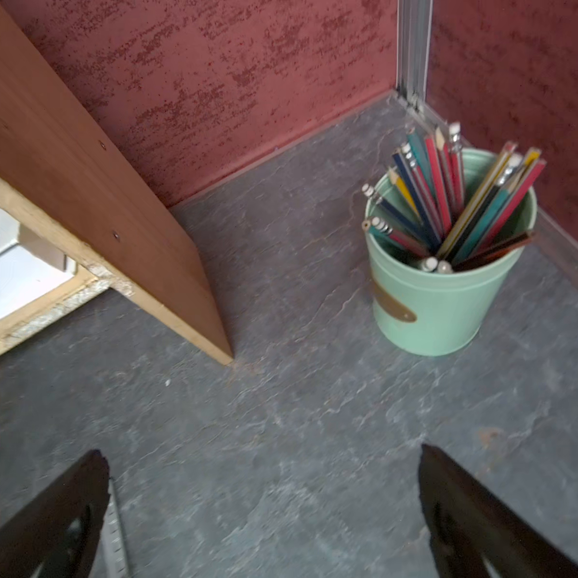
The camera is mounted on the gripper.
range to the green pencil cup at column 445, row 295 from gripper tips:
7.2 inches.
